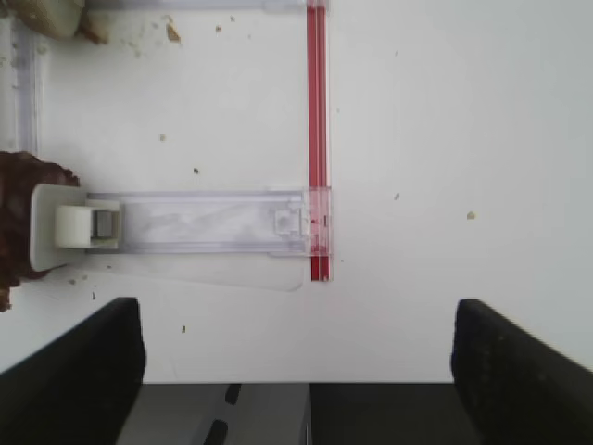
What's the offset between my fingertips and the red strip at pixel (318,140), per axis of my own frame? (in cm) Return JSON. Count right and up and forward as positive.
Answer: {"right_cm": 1.2, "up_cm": 1.6, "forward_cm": 15.3}
